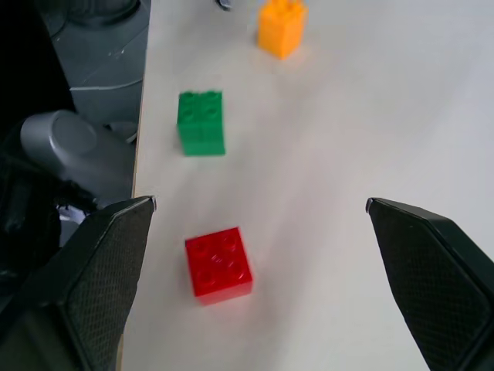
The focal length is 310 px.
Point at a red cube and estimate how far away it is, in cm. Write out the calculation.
Position in the image: (218, 264)
Edges: (210, 234), (226, 299)
Span in the image = √((226 - 210)² + (299 - 234)²) = 67 px
Real span ≈ 3.6 cm
Distance = focal length × real span / span in the image = 310 × 3.6 / 67 = 16.7 cm
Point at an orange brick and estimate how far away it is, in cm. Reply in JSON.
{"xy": [282, 17], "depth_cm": 25.6}
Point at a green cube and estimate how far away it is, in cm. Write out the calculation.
Position in the image: (199, 120)
Edges: (198, 93), (202, 155)
Span in the image = √((202 - 198)² + (155 - 93)²) = 62 px
Real span ≈ 4.4 cm
Distance = focal length × real span / span in the image = 310 × 4.4 / 62 = 22.0 cm
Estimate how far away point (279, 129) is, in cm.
24.5
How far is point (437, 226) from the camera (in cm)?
7.2
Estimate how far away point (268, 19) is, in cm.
26.1
